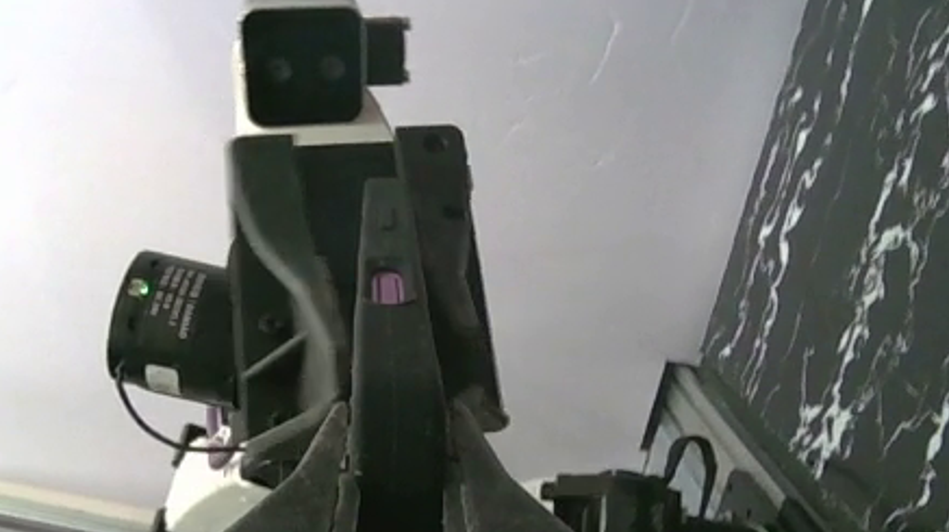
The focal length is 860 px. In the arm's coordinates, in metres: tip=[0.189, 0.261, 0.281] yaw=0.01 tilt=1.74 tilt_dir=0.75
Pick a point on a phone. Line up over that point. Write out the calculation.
Phone: at (398, 435)
Where the gripper would land: right of the picture
Offset right in the picture ≈ 0.004 m
Offset up in the picture ≈ -0.037 m
Picture right, in the arm's axes = (cos(yaw), sin(yaw)) = (cos(0.01), sin(0.01)) = (1.000, 0.010)
Picture up, in the arm's axes = (-sin(yaw), cos(yaw)) = (-0.010, 1.000)
Move = offset right * picture right + offset up * picture up = 0.004 * (1.000, 0.010) + (-0.037) * (-0.010, 1.000) = (0.004, -0.037) m
Goal = tip + move = (0.189, 0.261) + (0.004, -0.037) = (0.193, 0.224) m
Length of the move = sqrt(0.004^2 + (-0.037)^2) = 0.037 m
Lined up before moving (within 0.02 m)? 0.037 >= 0.02, so no
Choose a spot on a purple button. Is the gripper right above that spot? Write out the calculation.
Purple button: at (389, 285)
Where the gripper would land: right of the picture
Offset right in the picture ≈ 0.023 m (measured parallel to the ground, though from here the point appears left of the landing spot)
Offset up in the picture ≈ -0.009 m
Picture right, in the arm's axes = (cos(yaw), sin(yaw)) = (cos(0.01), sin(0.01)) = (1.000, 0.010)
Picture up, in the arm's axes = (-sin(yaw), cos(yaw)) = (-0.010, 1.000)
Move = offset right * picture right + offset up * picture up = 0.023 * (1.000, 0.010) + (-0.009) * (-0.010, 1.000) = (0.023, -0.009) m
Goal = tip + move = (0.189, 0.261) + (0.023, -0.009) = (0.212, 0.252) m
Length of the move = sqrt(0.023^2 + (-0.009)^2) = 0.025 m
Lined up (within 0.02 m)? 0.025 >= 0.02, so no
